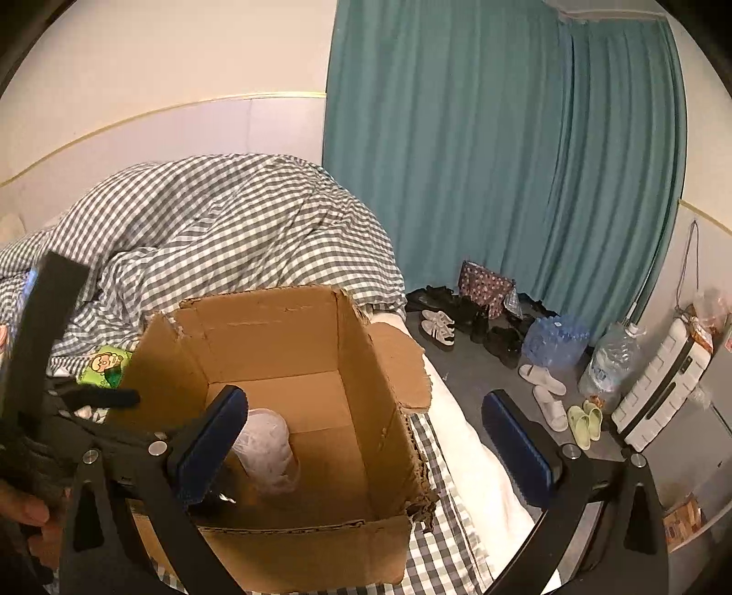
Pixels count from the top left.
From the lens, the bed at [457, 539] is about 0.210m away.
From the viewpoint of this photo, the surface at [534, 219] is 1.635m away.
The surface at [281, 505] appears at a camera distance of 0.244m.
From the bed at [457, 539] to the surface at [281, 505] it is 0.194m.
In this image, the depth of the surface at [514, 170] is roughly 1.428m.
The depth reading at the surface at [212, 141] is 0.941m.
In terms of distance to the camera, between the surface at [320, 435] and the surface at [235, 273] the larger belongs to the surface at [235, 273].
